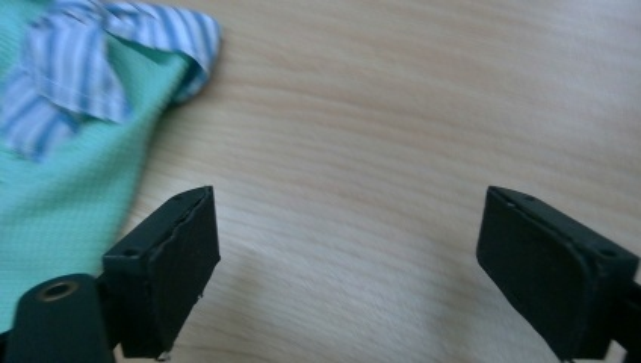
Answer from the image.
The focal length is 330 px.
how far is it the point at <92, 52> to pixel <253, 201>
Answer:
approximately 8.9 cm
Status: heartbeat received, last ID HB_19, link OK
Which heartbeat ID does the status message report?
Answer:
The reported heartbeat ID is HB_19.
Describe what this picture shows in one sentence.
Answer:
Two black gripper jaws are held over a light wood-grain surface, with green cloth and a blue and white striped piece of fabric at the upper left.
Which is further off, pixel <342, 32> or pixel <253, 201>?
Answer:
pixel <342, 32>
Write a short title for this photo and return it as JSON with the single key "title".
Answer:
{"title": "Striped and Green Fabric on a Table"}
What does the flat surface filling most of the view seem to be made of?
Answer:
It seems to be made of wood or a wood-grain material.
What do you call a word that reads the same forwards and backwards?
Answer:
A palindrome
